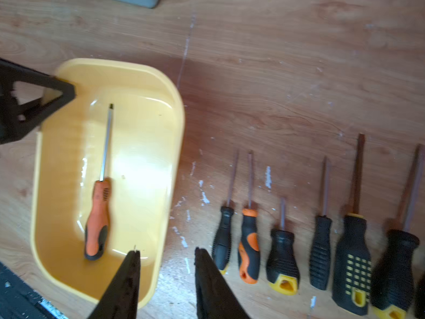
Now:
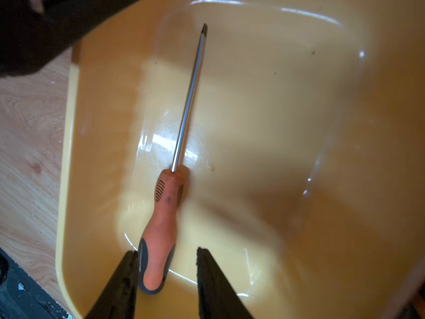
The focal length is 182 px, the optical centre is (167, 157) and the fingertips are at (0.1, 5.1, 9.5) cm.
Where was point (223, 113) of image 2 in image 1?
[125, 146]
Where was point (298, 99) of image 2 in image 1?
[158, 137]
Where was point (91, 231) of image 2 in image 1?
[53, 222]
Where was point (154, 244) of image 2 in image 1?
[92, 225]
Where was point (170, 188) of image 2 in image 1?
[98, 190]
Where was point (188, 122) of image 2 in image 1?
[108, 152]
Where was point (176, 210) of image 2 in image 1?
[105, 204]
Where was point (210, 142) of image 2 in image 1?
[120, 162]
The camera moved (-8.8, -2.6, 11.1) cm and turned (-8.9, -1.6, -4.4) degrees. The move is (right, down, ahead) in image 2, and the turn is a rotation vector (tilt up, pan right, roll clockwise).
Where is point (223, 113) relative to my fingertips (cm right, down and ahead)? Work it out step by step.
In image 1: (125, 146)
Lens distortion: small
Corrected for the turn = (125, 146) rotated by (8.9, 1.6, 4.4) degrees = (131, 114)
Parallax in x = 131 - 223 = -92 px
Pixels from centre = 131 - 167 = -36 px
Depth = (focal length * move right - pixels from centre * move ahead) / parallax = (182 * (-8.8) - (-36) * 11.1) / (-92) = (-1601.6 - (-399.6)) / (-92) = -1202 / (-92) = 13.1 cm
Right of the camera: about 4.0 cm
Down from the camera: about -2.9 cm
From the fingertips = (right, down, depth) - fingertips = (4.0, -2.9, 13.1) - (0.1, 5.1, 9.5) = (3.9, -8.0, 3.6) cm
Is that point where the fingertips would close? no
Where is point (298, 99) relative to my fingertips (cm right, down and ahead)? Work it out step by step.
In image 1: (158, 137)
Lens distortion: small
Corrected for the turn = (158, 137) rotated by (8.9, 1.6, 4.4) degrees = (166, 107)
Parallax in x = 166 - 298 = -132 px
Pixels from centre = 166 - 167 = -1 px
Depth = (focal length * move right - pixels from centre * move ahead) / parallax = (182 * (-8.8) - (-1) * 11.1) / (-132) = (-1601.6 - (-11.1)) / (-132) = -1590.5 / (-132) = 12.0 cm
Right of the camera: about 8.7 cm
Down from the camera: about -3.6 cm
From the fingertips = (right, down, depth) - fingertips = (8.7, -3.6, 12.0) - (0.1, 5.1, 9.5) = (8.6, -8.7, 2.5) cm
Is that point where the fingertips would close? no
